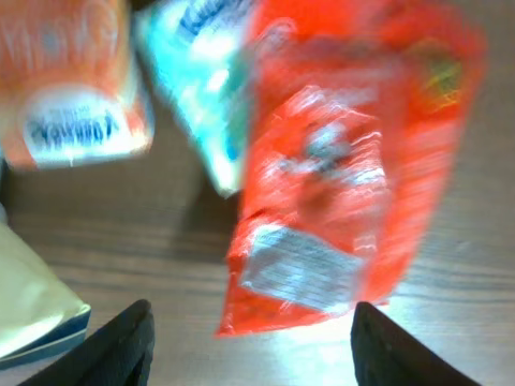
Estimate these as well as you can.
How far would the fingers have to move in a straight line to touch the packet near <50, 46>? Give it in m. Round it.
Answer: approximately 0.10 meters
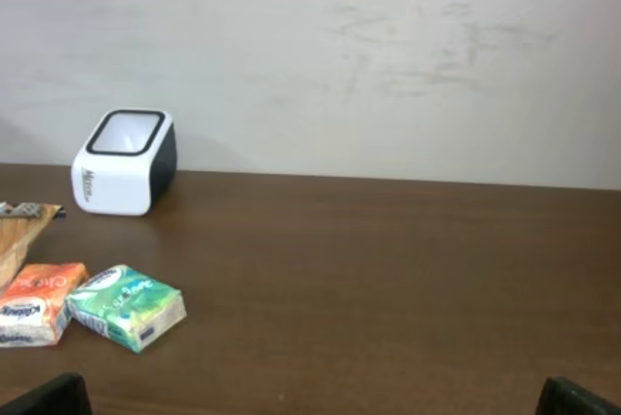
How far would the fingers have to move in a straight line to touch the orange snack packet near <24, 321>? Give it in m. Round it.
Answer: approximately 0.32 meters
